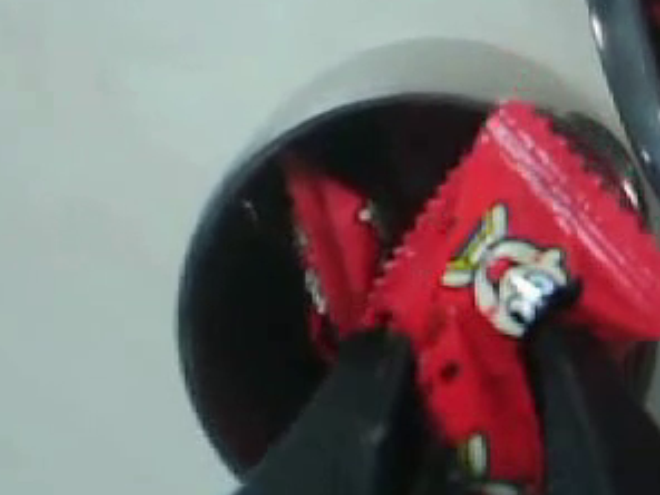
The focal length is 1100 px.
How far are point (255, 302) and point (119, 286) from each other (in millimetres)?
85

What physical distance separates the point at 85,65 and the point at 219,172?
0.118 ft

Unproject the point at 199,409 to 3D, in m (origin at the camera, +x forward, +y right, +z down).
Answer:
(0.161, -0.018, 0.022)

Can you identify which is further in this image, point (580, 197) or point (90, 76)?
point (90, 76)

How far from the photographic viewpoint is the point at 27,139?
0.805 ft

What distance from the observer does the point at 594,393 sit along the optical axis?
0.099m

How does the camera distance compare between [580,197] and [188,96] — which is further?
[188,96]

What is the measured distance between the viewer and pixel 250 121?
23.6 cm

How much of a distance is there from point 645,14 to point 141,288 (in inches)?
4.91

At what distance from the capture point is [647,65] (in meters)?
0.180

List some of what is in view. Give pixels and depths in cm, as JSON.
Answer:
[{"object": "small steel cup", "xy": [226, 275], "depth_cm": 16.6}, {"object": "steel bowl", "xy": [629, 108], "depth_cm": 18.3}]

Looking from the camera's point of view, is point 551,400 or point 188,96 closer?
point 551,400

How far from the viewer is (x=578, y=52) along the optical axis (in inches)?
8.64

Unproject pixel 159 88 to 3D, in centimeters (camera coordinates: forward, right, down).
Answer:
(23.8, -3.6, -3.4)

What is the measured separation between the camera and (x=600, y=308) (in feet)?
0.356

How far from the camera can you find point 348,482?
3.44 inches

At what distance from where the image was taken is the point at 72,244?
0.249m
